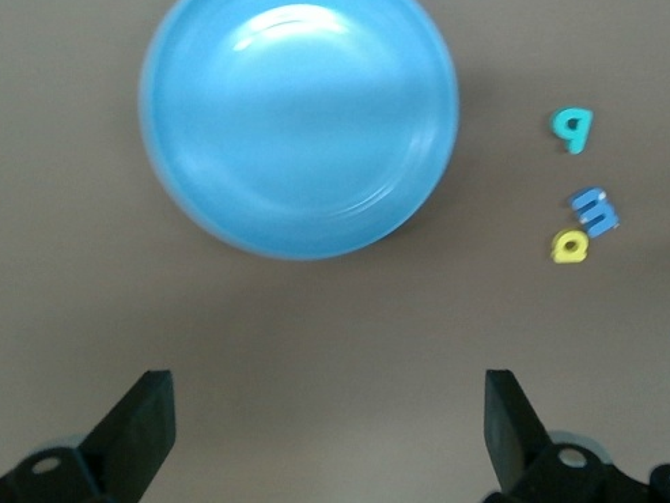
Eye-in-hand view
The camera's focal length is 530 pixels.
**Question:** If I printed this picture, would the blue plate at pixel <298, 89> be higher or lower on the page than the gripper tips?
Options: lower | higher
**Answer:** higher

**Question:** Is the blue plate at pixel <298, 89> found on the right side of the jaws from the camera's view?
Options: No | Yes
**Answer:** No

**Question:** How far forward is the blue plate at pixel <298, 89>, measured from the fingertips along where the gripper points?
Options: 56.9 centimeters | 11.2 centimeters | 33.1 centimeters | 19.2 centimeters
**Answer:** 19.2 centimeters

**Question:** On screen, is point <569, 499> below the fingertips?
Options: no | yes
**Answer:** yes

